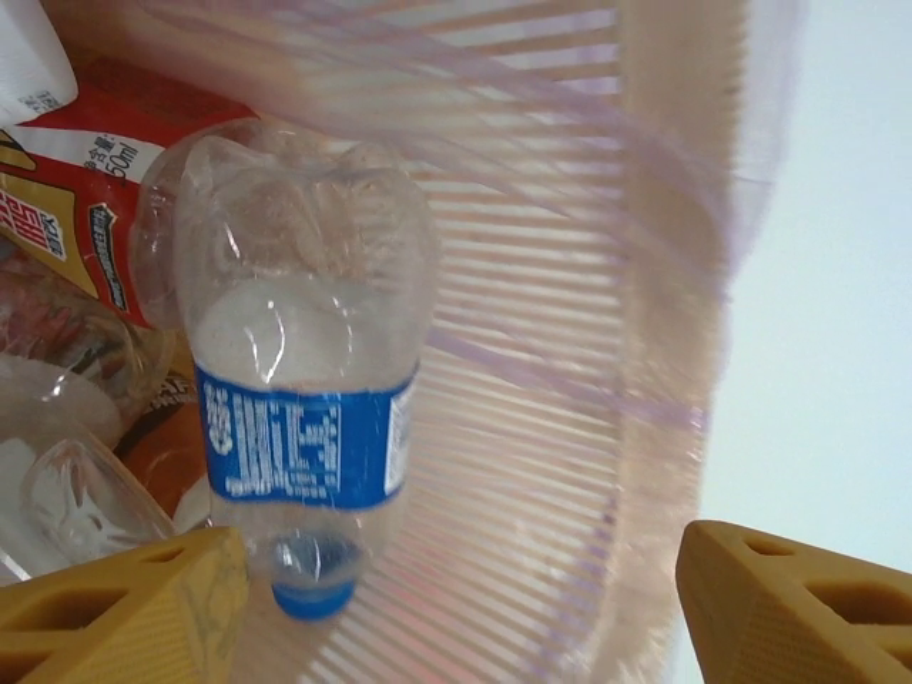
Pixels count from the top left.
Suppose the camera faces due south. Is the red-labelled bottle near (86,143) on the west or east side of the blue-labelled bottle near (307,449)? east
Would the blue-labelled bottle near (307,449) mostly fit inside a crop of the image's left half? yes
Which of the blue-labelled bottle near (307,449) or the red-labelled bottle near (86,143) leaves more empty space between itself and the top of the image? the blue-labelled bottle
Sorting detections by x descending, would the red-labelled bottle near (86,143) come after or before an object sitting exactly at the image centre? after
